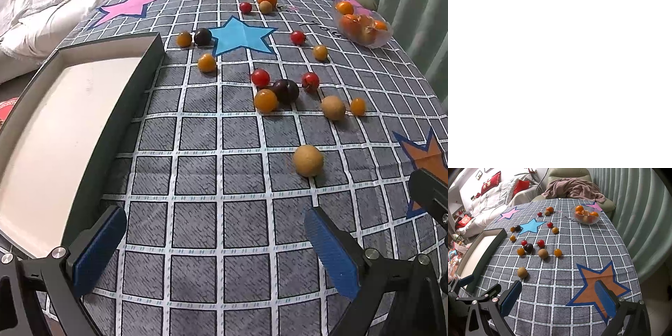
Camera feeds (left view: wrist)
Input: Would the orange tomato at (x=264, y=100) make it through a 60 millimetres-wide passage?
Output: yes
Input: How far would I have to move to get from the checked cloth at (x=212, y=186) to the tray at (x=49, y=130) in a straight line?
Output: 220 millimetres
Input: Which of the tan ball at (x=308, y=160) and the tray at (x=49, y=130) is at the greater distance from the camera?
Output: the tray
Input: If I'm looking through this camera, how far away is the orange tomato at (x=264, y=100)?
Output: 199 millimetres
